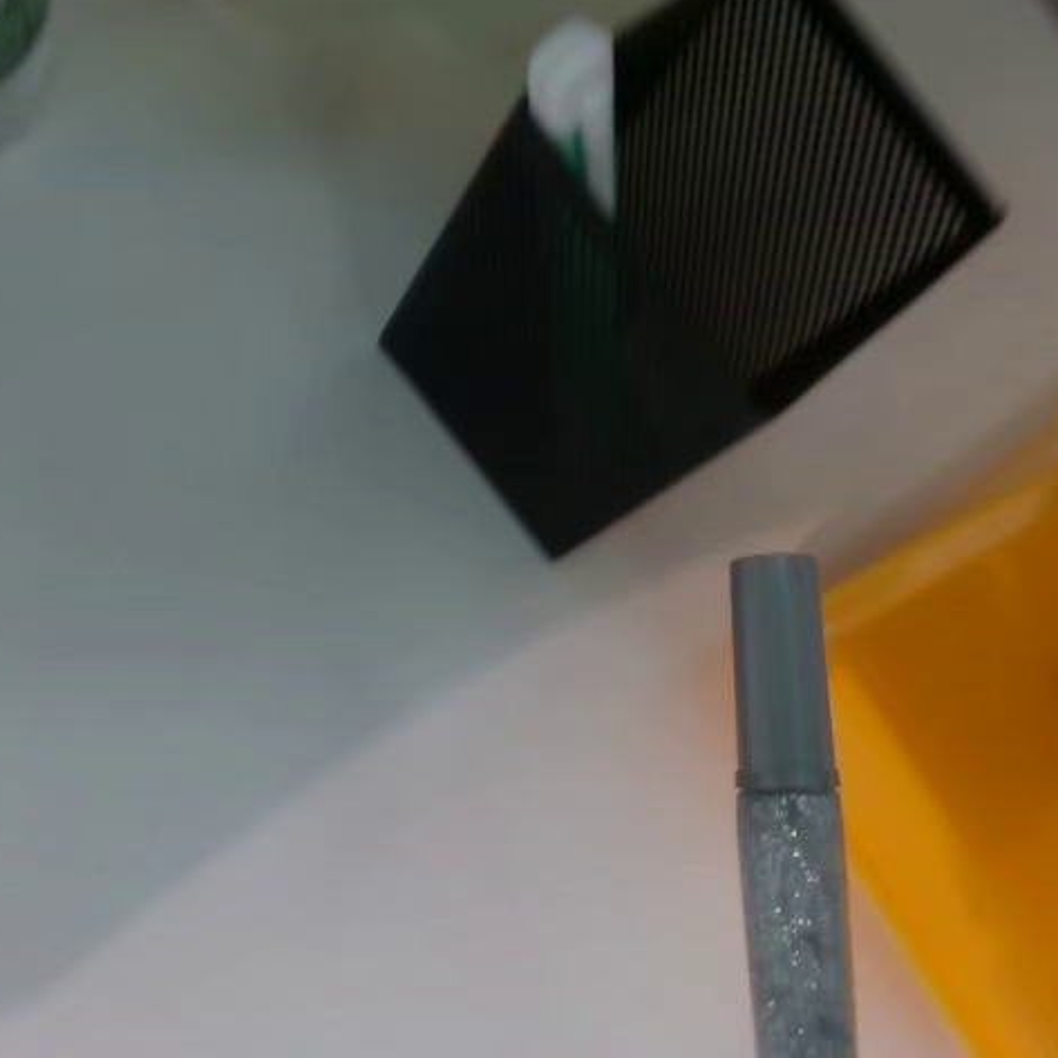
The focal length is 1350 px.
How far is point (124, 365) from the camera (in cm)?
31.5
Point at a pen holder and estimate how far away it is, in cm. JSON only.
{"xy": [692, 276], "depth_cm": 33.8}
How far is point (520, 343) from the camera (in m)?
0.28
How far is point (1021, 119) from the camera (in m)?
0.41
